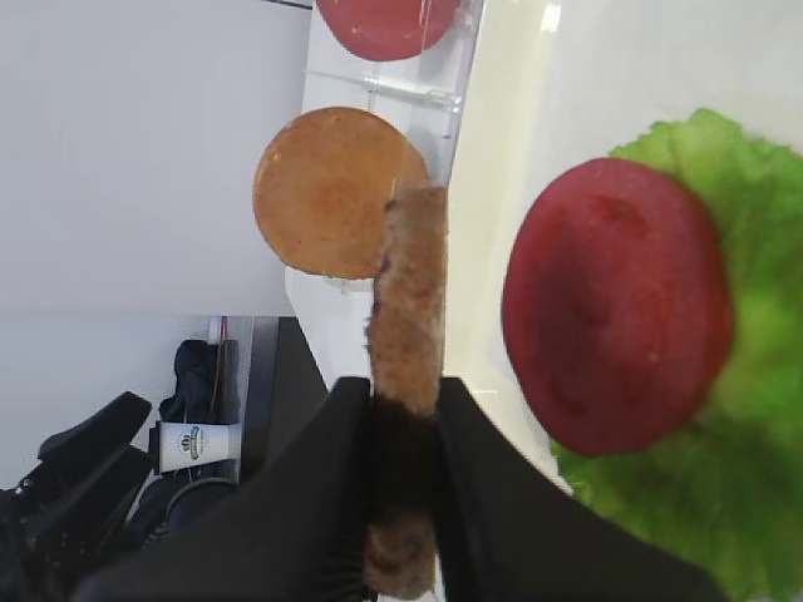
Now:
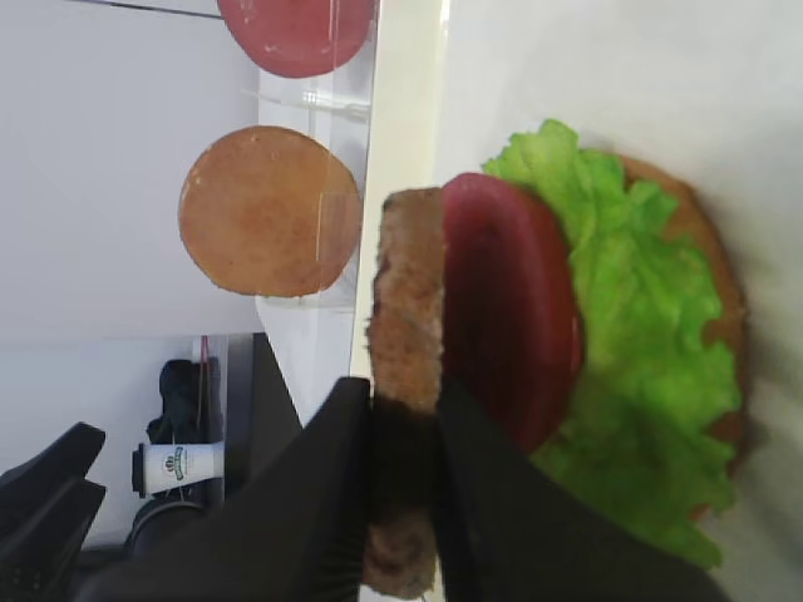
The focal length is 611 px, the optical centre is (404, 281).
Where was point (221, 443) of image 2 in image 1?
[238, 425]
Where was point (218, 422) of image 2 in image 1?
[234, 404]
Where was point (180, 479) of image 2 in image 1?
[194, 459]
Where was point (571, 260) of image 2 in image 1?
[722, 249]
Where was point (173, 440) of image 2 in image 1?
[185, 420]
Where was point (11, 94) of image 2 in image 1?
[63, 64]
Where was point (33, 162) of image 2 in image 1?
[79, 132]
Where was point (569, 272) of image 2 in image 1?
[720, 261]
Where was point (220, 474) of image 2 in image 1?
[235, 456]
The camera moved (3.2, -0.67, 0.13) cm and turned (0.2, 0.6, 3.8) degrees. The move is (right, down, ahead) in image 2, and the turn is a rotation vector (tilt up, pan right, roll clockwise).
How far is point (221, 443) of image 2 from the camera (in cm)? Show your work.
Match in image 1: (238, 425)
Lens distortion: small
Corrected for the turn = (238, 425) rotated by (-0.2, -0.6, -3.8) degrees = (241, 439)
Disparity in x = 241 − 221 = 20 px
Pixels from centre = 241 − 404 = -163 px
Depth = (focal length × move right − pixels from centre × move ahead) ÷ disparity = (611 × 3.2 − (-163) × 0.13) ÷ 20 = (1955.2 − (-21.19)) ÷ 20 = 1976.39 ÷ 20 = 98.8 cm
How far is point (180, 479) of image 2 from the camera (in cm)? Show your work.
Match in image 1: (194, 459)
Lens distortion: small
Corrected for the turn = (194, 459) rotated by (-0.2, -0.6, -3.8) degrees = (199, 476)
Disparity in x = 199 − 180 = 19 px
Pixels from centre = 199 − 404 = -205 px
Depth = (focal length × move right − pixels from centre × move ahead) ÷ disparity = (611 × 3.2 − (-205) × 0.13) ÷ 19 = (1955.2 − (-26.65)) ÷ 19 = 1981.85 ÷ 19 = 104.3 cm
